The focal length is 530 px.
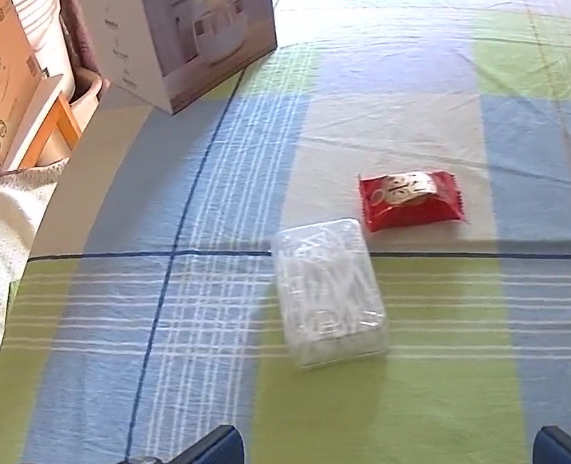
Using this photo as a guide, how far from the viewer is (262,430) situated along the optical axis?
276 millimetres

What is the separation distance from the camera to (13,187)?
0.909m

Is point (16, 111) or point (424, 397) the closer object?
point (424, 397)

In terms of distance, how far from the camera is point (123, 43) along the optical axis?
1.477ft

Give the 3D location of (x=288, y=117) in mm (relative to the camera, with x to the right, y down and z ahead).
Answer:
(0, -97, 447)

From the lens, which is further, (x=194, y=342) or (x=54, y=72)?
(x=54, y=72)

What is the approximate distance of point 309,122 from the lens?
43.8 cm

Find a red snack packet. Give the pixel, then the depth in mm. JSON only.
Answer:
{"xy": [411, 200], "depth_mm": 333}

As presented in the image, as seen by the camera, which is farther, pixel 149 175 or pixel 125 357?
pixel 149 175

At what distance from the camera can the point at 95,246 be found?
1.268ft

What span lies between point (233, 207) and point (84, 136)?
0.194m

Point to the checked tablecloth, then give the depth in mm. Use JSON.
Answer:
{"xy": [543, 307], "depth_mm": 299}

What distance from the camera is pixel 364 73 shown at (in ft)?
1.564

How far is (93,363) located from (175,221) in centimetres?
11.9

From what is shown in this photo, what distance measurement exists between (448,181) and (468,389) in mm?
150

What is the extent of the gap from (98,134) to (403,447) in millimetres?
383

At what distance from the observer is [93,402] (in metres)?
0.303

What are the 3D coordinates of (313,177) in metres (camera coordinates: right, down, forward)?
(0.020, -0.040, 0.396)

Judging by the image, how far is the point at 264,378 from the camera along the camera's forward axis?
29.7cm
